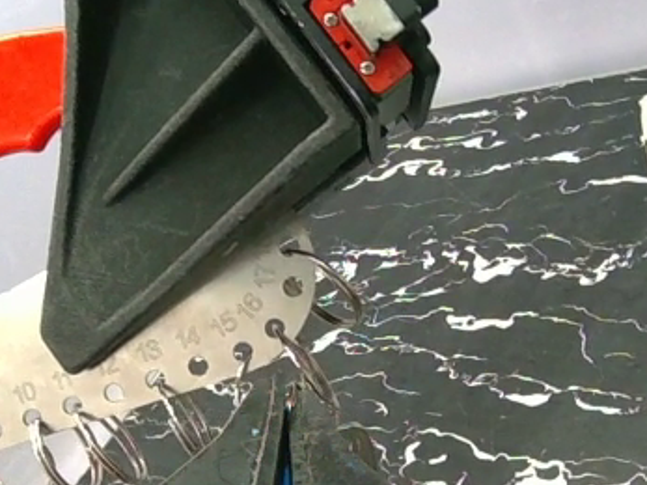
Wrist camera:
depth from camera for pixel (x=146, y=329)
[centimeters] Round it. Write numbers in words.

Fifteen centimetres

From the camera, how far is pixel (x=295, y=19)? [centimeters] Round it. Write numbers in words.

Thirteen centimetres

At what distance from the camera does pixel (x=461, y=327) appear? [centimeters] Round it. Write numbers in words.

Fifty-one centimetres

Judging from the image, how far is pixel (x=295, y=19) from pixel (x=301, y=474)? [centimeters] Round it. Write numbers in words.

Eight centimetres

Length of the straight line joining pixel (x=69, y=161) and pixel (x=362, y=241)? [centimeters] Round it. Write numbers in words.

Fifty-two centimetres

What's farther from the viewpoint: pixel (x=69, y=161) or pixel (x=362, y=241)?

Pixel (x=362, y=241)

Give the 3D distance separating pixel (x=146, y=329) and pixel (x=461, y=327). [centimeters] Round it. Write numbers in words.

Thirty-eight centimetres

